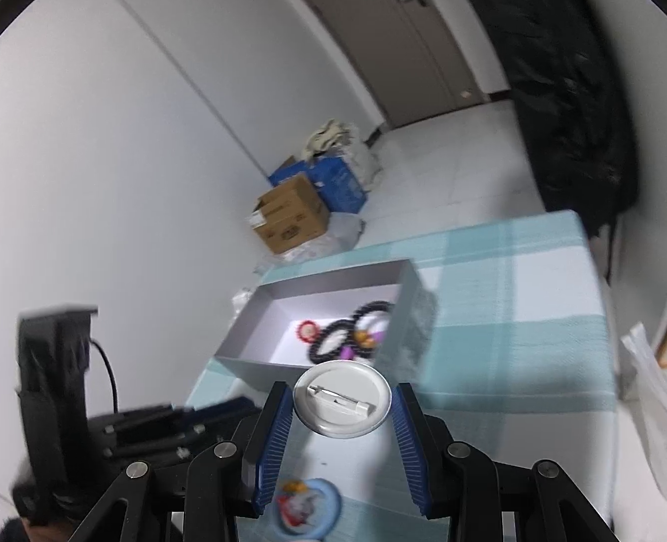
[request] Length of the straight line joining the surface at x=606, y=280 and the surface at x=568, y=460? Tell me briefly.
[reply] About 26 in.
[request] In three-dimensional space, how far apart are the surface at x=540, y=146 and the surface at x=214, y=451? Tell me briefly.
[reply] Looks like 18 in.
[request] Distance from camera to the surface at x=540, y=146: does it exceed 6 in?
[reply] Yes.
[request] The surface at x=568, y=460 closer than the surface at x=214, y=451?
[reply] No.
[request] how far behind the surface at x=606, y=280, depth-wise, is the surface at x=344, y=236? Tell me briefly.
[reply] Roughly 28 in farther from the camera.
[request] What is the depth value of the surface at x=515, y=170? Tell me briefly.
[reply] The surface at x=515, y=170 sits about 42 in away.
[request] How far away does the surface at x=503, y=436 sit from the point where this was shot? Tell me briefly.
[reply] Looks like 6 in.
